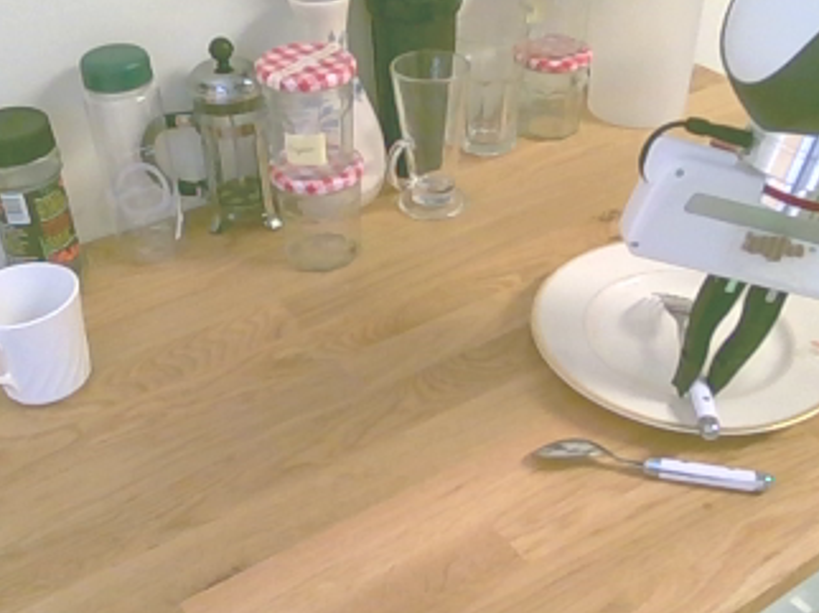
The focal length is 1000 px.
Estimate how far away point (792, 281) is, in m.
0.671
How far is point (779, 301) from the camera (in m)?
0.686
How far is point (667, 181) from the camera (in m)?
0.641
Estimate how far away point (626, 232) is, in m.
0.661
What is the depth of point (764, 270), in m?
0.668
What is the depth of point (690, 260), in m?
0.668
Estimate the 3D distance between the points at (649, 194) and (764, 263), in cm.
9.4
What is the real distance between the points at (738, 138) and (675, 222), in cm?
6.6
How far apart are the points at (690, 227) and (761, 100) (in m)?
0.164
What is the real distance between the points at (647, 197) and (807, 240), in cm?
11.2
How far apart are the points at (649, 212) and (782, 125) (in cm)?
15.5
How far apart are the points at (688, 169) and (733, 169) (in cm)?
2.9
